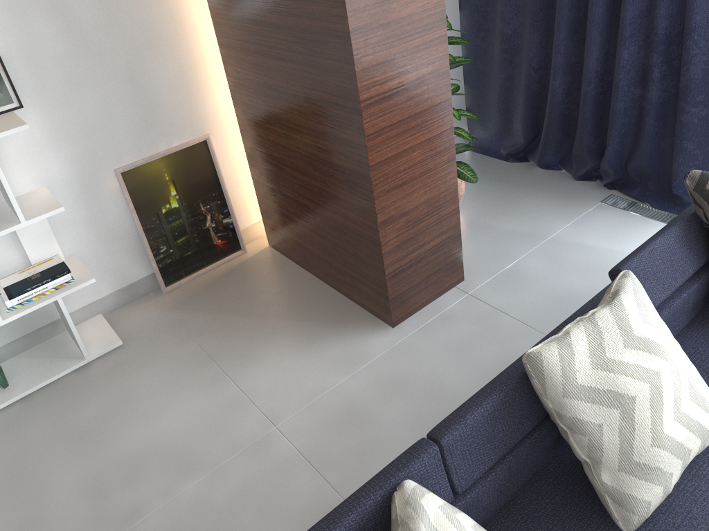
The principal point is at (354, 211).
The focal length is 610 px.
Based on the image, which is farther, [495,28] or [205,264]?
[495,28]

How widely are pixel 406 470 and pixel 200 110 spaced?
7.23ft

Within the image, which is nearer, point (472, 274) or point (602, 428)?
point (602, 428)

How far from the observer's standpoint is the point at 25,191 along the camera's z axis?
2.65 metres

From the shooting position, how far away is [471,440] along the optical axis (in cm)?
144

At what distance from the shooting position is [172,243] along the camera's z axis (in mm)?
3118

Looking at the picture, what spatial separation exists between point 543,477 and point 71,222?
2264mm

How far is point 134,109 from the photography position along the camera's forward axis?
9.32 feet

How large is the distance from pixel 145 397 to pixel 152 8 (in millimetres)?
1699

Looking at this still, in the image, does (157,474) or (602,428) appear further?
(157,474)

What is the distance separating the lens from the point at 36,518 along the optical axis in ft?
6.82

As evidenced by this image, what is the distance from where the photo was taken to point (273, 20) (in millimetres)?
2391

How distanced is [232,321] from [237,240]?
1.97 ft

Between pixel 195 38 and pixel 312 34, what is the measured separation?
0.94m

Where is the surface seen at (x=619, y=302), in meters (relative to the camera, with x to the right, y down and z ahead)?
(0.69, 0.24, 1.58)

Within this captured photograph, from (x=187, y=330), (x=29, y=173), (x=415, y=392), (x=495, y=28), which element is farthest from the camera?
(x=495, y=28)

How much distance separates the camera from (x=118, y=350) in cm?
281

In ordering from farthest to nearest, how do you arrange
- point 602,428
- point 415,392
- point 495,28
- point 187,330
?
point 495,28 > point 187,330 > point 415,392 > point 602,428

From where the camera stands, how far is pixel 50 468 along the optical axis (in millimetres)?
2261

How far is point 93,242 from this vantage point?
2910mm

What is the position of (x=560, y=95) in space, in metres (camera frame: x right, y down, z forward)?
(1.15, -0.65, 3.43)

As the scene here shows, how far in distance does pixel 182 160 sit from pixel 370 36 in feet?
4.49

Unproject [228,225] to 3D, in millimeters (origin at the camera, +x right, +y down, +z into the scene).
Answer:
(-680, 76, 3291)
